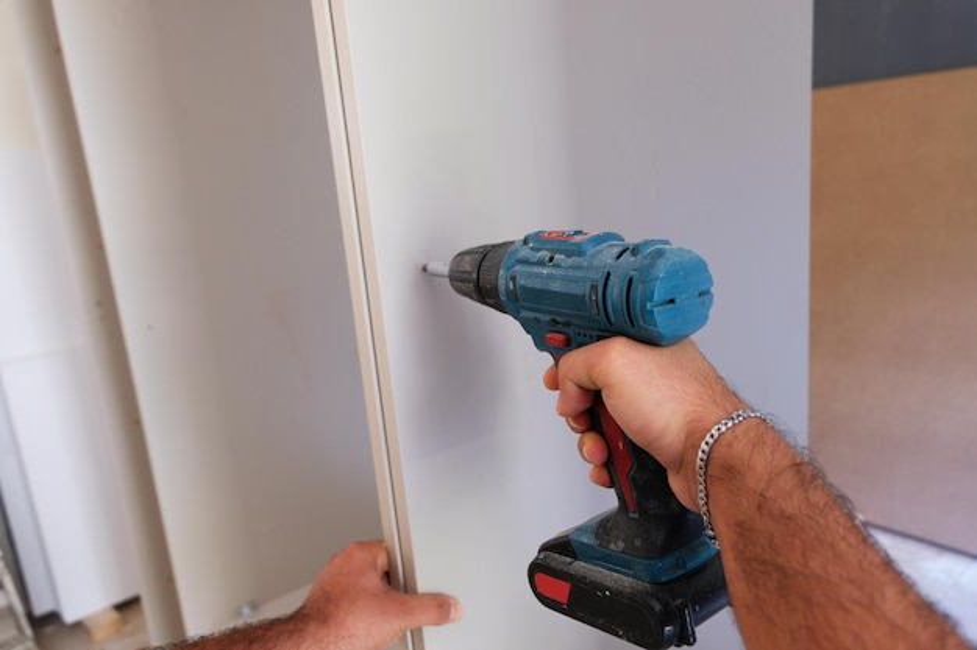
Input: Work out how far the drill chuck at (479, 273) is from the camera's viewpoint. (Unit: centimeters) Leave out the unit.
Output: 54.4
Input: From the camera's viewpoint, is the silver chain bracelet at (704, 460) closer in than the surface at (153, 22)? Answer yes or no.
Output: yes
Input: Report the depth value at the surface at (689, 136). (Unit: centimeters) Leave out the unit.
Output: 70.9
